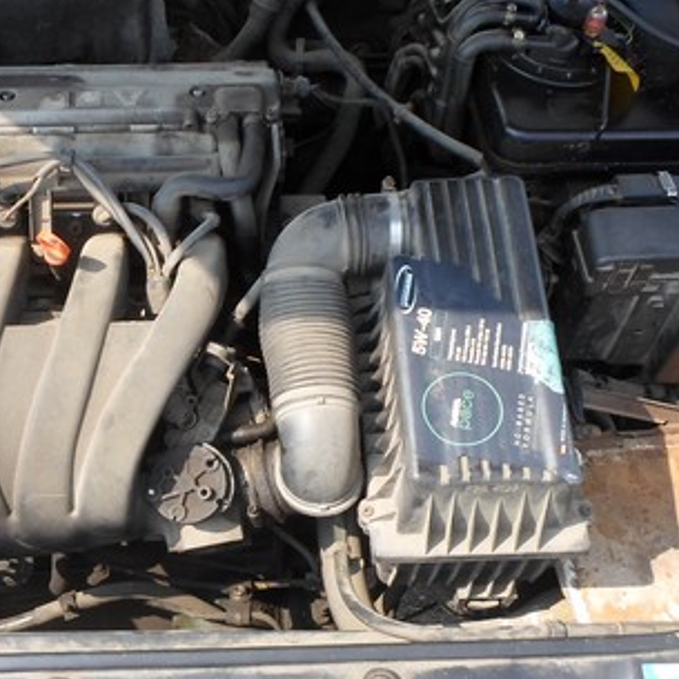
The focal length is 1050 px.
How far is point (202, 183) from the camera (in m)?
0.92
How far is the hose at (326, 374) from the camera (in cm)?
90.8
